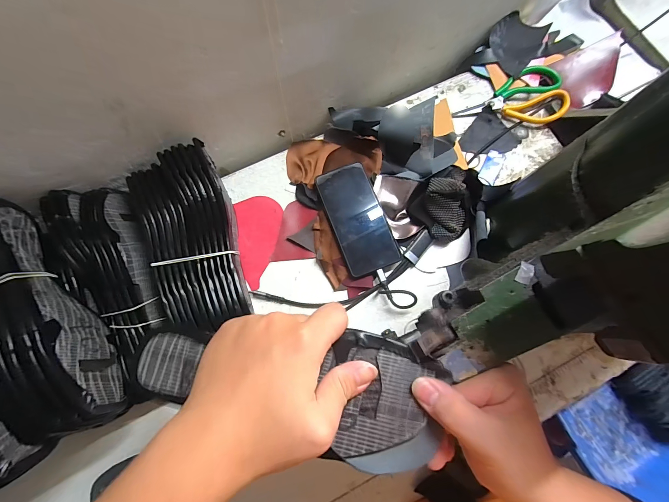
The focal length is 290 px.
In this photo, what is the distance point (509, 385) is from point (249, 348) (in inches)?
7.34

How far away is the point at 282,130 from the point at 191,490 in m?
0.459

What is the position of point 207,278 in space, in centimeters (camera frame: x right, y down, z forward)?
(-15.8, 3.4, 36.5)

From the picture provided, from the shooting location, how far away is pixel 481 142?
48.5 cm

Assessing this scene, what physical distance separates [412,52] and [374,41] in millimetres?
85

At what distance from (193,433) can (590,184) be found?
351 millimetres

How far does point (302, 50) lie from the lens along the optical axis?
37.2 centimetres

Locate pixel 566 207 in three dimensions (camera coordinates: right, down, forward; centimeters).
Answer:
(21.3, -4.0, 27.0)

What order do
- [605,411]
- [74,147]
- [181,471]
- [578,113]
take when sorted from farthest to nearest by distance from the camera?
[605,411], [578,113], [74,147], [181,471]

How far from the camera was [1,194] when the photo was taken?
1.085ft

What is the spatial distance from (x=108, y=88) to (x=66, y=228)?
16.4cm

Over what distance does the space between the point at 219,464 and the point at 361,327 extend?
27.6 cm

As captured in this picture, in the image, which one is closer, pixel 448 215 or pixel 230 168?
pixel 448 215

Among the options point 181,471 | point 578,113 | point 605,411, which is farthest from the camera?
point 605,411

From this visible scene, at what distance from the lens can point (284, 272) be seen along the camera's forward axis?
0.428 meters

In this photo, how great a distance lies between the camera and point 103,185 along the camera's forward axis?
15.59 inches

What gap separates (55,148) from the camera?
330 mm

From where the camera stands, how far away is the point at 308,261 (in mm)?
432

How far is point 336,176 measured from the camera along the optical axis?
0.440m

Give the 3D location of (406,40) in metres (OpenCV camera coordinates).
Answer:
(0.108, -0.315, 0.440)

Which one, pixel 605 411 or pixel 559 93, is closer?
pixel 559 93

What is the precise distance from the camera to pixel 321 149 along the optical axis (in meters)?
0.471
